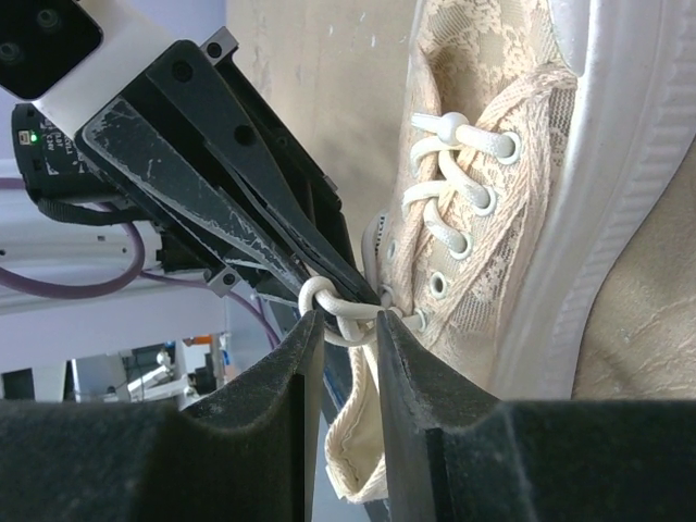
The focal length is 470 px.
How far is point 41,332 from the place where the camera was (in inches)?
40.64

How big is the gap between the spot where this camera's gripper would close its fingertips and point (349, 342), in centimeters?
2.2

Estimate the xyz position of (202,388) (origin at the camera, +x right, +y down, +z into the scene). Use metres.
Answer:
(-0.604, 0.531, 1.960)

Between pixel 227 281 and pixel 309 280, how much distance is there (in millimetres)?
88

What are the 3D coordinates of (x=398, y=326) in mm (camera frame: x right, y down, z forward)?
(13, 17, 124)

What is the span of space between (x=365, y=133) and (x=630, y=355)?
0.216m

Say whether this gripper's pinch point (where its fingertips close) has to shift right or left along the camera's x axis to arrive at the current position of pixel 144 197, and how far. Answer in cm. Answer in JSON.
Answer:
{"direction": "left", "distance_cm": 8.6}

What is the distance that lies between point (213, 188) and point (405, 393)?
0.403 feet

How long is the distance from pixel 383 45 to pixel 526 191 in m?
0.191

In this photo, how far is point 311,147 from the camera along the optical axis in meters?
0.419

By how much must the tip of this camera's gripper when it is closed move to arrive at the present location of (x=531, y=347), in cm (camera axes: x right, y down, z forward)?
(6.0, 1.1, 0.6)

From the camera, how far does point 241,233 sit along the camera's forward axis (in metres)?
0.172

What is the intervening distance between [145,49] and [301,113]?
253 millimetres

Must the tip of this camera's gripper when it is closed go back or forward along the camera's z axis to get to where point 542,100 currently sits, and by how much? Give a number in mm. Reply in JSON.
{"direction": "back", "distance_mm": 31}

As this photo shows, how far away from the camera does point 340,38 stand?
1.092 feet

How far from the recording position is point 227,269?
9.00 inches

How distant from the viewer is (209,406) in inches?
2.94

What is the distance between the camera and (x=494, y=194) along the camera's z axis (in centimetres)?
13.4

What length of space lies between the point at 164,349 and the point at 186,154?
1.906 meters

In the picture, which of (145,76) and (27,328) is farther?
(27,328)

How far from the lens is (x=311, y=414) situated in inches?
4.44

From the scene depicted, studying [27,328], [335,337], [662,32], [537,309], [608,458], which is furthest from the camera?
[27,328]

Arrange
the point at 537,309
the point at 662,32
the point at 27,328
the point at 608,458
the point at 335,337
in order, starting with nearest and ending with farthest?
1. the point at 608,458
2. the point at 662,32
3. the point at 537,309
4. the point at 335,337
5. the point at 27,328

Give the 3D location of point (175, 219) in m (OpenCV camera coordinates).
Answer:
(-0.074, -0.018, 0.203)

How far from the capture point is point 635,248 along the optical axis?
0.150m

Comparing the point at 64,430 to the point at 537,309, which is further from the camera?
the point at 537,309

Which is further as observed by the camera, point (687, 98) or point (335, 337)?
point (335, 337)
